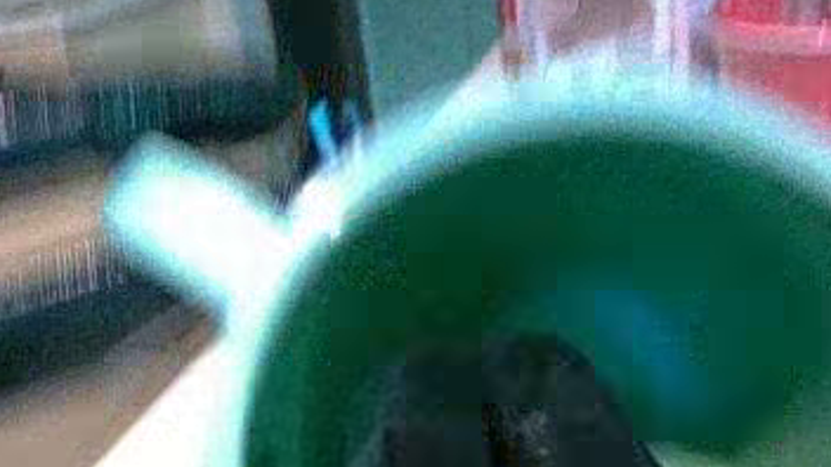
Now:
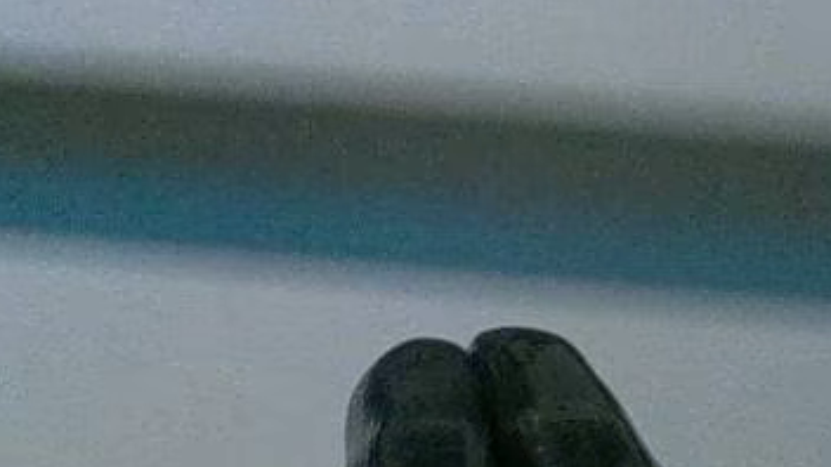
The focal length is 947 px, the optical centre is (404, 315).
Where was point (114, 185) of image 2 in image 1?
out of view
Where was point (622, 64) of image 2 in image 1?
out of view
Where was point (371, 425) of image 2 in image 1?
on the gripper
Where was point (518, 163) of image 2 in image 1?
out of view
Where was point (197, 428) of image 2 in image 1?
out of view
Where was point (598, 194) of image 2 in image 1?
out of view
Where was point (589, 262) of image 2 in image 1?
out of view
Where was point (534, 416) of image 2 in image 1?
on the gripper
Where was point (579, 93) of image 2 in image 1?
out of view
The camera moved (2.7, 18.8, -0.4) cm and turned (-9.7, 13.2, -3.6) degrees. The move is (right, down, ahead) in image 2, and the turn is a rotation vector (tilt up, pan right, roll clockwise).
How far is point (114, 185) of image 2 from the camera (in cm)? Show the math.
Match in image 1: out of view, so can't triangulate
Depth by eye ≈ 16.6 cm
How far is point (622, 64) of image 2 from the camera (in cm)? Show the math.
Match in image 1: out of view, so can't triangulate
Depth by eye ≈ 12.5 cm
